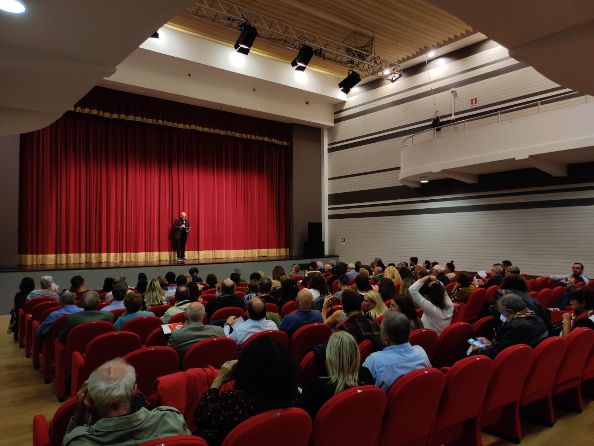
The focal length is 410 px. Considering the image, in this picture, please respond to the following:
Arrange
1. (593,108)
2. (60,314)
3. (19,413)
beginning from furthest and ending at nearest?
(593,108)
(60,314)
(19,413)

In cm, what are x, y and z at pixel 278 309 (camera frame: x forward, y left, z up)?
(464, 21, -98)

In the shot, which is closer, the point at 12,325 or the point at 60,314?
the point at 60,314

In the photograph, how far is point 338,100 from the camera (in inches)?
570

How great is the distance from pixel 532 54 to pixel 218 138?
1192 cm

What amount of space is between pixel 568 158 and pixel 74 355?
961cm

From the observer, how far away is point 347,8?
9.85 metres

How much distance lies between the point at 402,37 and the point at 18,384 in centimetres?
1139

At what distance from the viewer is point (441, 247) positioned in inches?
460

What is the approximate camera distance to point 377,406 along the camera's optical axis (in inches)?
77.7

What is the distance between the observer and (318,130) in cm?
1539

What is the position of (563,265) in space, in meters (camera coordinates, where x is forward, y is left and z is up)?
(9.31, -6.08, -0.98)

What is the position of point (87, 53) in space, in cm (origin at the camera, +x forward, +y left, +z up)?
(298, 153, 124)

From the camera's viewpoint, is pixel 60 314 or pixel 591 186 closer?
pixel 60 314

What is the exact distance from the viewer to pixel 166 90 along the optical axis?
37.2ft

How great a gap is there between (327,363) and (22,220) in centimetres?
1072

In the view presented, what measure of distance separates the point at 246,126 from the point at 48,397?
11.3m

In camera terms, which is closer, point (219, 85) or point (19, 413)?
point (19, 413)

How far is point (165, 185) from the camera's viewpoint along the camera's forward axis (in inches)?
494

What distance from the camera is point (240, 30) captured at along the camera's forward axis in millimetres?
10040

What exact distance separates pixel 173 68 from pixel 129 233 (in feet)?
16.0

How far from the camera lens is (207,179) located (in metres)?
13.4

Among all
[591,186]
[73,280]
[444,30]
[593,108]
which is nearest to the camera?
[73,280]
